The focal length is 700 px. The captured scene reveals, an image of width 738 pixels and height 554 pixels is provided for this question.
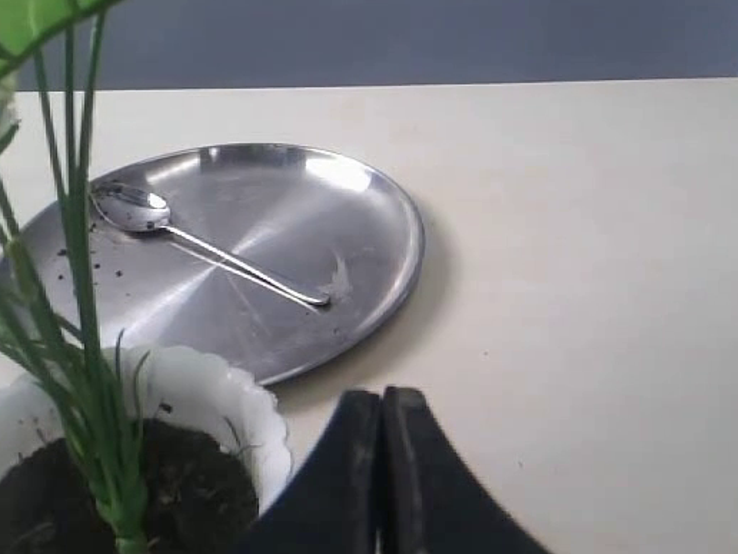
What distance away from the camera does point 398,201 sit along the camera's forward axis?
46.4cm

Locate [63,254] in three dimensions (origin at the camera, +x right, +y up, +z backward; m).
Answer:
(-0.196, 0.015, -0.460)

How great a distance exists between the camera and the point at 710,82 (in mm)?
628

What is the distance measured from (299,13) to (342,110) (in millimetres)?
295

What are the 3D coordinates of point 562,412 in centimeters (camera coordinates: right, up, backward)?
(9.4, -6.5, -34.2)

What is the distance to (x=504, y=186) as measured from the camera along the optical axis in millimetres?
507

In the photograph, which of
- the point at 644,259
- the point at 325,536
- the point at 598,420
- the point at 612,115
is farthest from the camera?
the point at 612,115

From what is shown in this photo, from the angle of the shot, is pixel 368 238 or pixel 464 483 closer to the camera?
pixel 464 483

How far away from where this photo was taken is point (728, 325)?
0.38 m

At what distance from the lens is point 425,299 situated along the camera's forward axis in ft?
1.35

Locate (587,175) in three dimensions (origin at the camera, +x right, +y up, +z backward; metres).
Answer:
(0.160, 0.075, -0.514)

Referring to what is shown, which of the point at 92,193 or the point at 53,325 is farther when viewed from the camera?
the point at 92,193

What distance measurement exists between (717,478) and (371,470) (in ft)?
0.90

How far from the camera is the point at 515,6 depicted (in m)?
0.84

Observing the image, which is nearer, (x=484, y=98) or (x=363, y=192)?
(x=363, y=192)

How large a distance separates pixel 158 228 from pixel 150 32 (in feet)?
1.59

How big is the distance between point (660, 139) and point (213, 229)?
350mm

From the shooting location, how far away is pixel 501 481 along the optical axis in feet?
1.03

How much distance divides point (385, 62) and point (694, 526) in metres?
0.71

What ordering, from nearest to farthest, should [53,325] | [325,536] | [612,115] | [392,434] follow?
[325,536], [392,434], [53,325], [612,115]

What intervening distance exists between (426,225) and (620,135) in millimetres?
199

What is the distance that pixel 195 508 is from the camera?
0.25m

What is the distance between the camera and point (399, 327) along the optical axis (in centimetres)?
39.5
